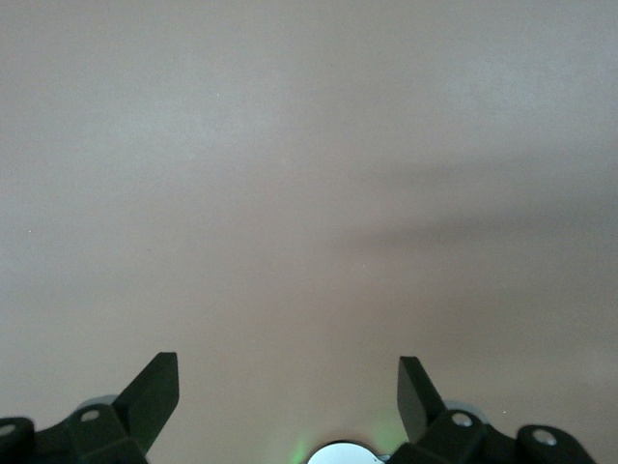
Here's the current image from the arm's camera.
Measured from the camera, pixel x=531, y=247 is 604 mm away.
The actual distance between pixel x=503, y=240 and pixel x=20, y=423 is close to 636 mm.
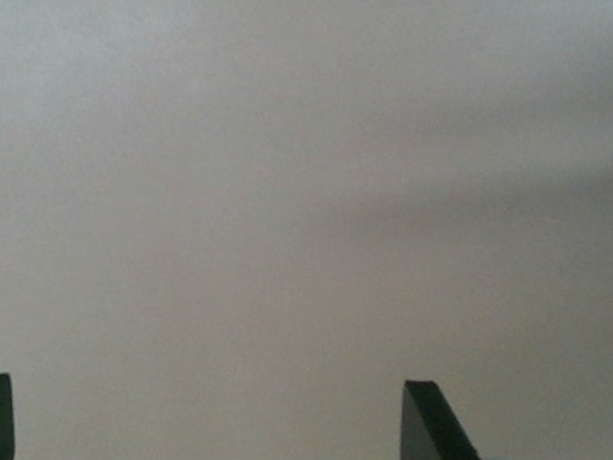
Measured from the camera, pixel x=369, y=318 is 676 mm away.
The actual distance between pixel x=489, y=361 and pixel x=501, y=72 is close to 286 mm.
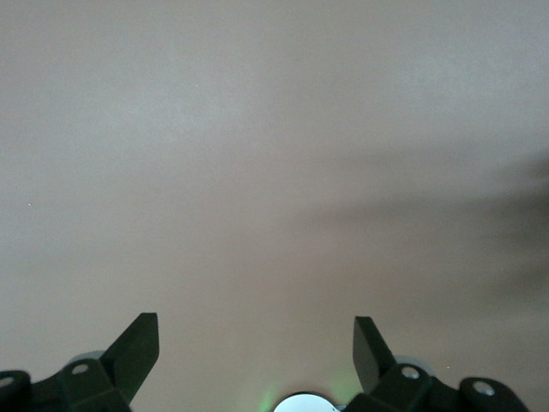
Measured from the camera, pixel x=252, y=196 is 604 mm away.
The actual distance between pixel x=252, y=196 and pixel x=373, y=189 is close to 218 mm.
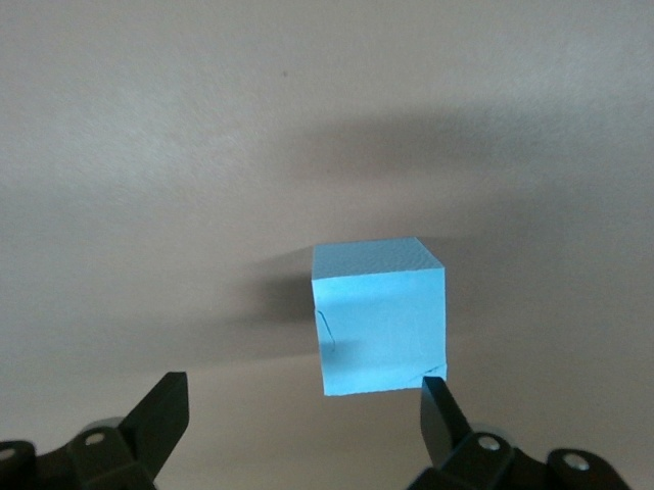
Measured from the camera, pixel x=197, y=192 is 221 mm away.
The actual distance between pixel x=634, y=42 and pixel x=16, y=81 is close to 324 mm.
